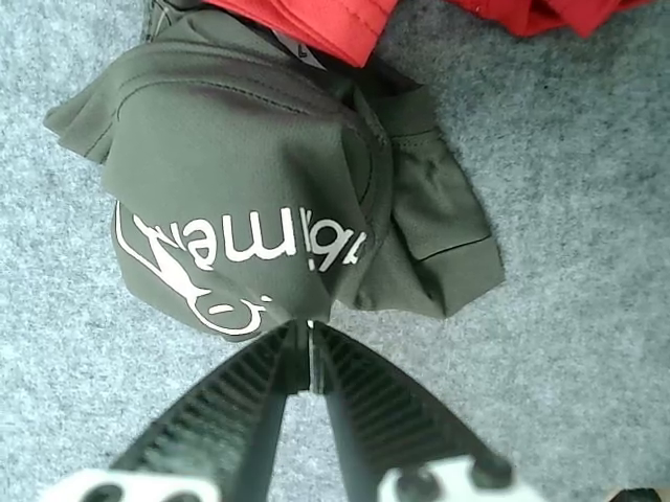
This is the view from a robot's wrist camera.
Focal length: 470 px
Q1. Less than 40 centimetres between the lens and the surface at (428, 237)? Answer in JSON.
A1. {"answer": true}

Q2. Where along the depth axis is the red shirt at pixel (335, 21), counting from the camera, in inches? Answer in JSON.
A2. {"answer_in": 5.8}

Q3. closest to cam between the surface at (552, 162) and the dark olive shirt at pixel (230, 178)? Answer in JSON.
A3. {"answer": "dark olive shirt at pixel (230, 178)"}

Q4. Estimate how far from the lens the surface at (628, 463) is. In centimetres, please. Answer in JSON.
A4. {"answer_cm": 22.9}

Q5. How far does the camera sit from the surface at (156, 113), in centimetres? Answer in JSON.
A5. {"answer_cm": 14.7}

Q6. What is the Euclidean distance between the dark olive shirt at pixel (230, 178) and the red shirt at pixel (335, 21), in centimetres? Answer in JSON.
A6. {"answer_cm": 6.1}

